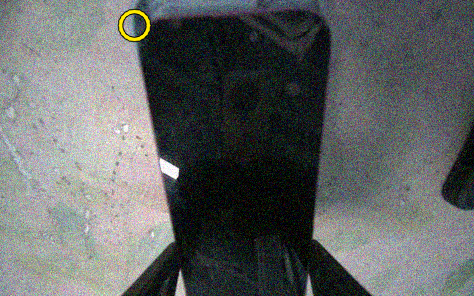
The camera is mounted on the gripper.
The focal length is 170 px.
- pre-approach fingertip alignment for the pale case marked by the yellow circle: left 4.3 centimetres / up 10.1 centimetres
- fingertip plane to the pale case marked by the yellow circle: 2.5 centimetres
